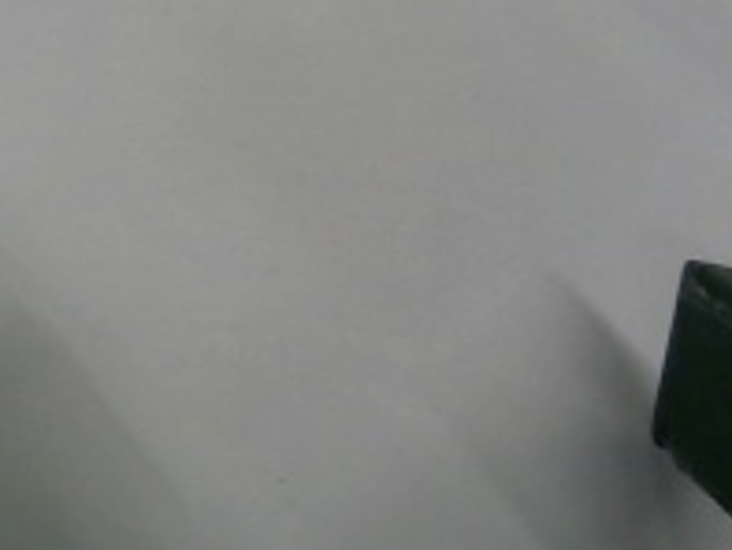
Question: Camera distance of the spot at pixel (250, 202) in mm?
Answer: 118

Question: How far from the camera would you say the spot at pixel (332, 406) is in mm?
Answer: 110

Question: Find the distance between the spot at pixel (61, 135) and the camera. (in mm)
Answer: 115

Question: Tell me the distance from the viewpoint to the spot at pixel (310, 154). (in mm)
Answer: 122

